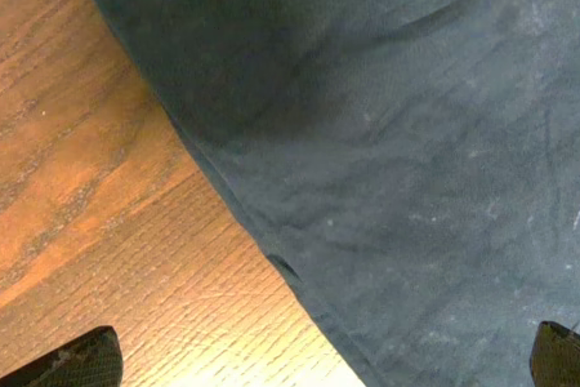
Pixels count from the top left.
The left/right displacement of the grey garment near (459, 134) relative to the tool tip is 6.8 cm to the right.
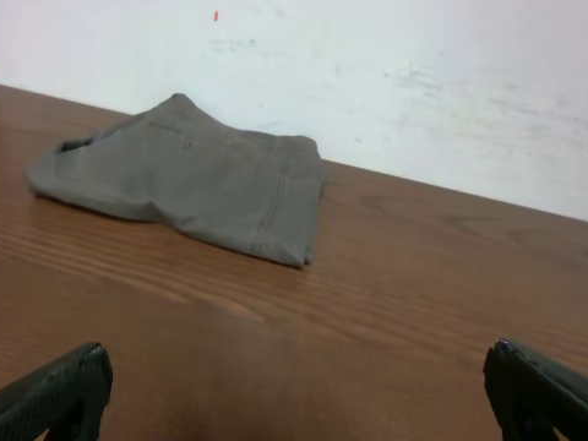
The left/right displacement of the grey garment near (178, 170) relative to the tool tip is 12.5 cm to the left.
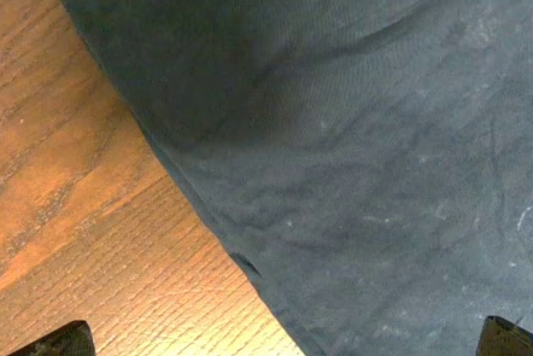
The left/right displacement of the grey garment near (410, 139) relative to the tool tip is 6.8 cm to the right.
